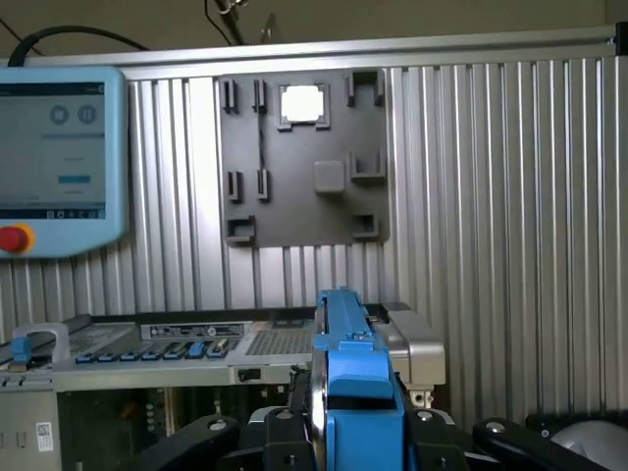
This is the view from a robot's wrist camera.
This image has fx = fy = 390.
Question: Can you tell how far point column 436, row 284 is from the camera?
Answer: 49 centimeters.

Question: If you stretched a string from point column 436, row 284 straight to point column 495, row 249, how long would it be?
Answer: 9 centimeters.

Question: Depth reading at point column 327, row 226?
Answer: 49 centimeters.

Question: Please give distance of point column 595, row 335 from point column 360, row 188.
Answer: 36 centimeters.

Question: What's the distance between point column 217, row 72 and point column 327, row 226?
Answer: 24 centimeters.

Question: How far away from the viewer does point column 595, row 335 sit?
Answer: 49 centimeters.

Question: Could you estimate how far point column 531, row 105 is from the camera?
Answer: 48 centimeters.

